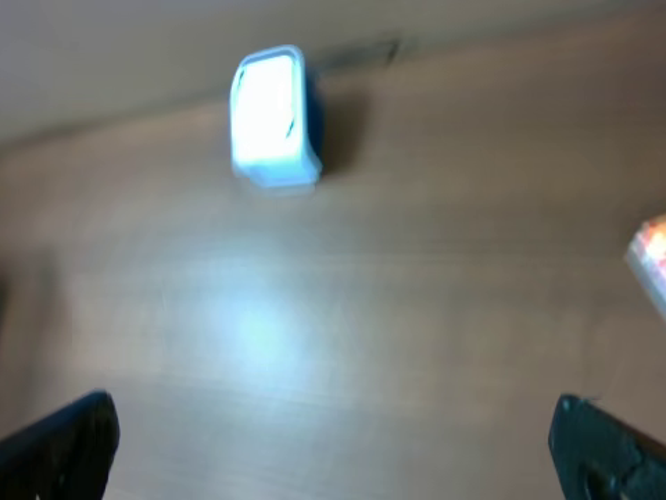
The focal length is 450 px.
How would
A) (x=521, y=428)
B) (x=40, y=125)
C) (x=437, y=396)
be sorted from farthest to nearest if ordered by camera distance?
(x=40, y=125)
(x=437, y=396)
(x=521, y=428)

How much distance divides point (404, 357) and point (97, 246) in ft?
1.574

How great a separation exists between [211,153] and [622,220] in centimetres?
47.9

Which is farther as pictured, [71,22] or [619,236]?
[71,22]

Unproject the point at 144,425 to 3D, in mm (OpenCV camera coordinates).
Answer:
(-216, 202, 517)

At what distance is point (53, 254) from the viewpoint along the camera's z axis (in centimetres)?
68.8

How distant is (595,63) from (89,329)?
0.667 m

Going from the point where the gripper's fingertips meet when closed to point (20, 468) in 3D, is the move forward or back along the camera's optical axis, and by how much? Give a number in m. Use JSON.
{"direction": "back", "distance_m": 0.028}

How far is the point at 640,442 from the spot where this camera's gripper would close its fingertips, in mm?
54

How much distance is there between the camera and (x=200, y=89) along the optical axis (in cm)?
63.0

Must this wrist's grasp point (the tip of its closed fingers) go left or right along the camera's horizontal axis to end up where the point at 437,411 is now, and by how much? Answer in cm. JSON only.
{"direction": "right", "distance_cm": 9.1}

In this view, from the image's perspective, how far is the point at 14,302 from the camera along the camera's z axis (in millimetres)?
694

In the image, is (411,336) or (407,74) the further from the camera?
(407,74)

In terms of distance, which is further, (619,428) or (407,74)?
(407,74)

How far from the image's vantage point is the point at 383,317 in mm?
435

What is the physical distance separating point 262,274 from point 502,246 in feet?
0.843

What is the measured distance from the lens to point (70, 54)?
1.924ft

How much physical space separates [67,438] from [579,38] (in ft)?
1.696

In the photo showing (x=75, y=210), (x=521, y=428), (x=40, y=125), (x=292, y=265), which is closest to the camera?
(x=521, y=428)

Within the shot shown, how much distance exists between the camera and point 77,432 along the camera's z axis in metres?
0.080

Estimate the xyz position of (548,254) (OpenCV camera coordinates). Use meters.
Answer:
(0.187, 0.004, 0.388)

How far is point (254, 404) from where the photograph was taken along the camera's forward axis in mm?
465

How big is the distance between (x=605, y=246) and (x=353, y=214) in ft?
0.776

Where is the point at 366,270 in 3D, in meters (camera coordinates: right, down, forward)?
(0.035, 0.020, 0.457)

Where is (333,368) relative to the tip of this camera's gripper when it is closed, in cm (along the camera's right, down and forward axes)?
(0.1, 8.1, 34.5)

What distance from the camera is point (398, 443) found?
1.291ft

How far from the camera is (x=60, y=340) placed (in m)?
0.622
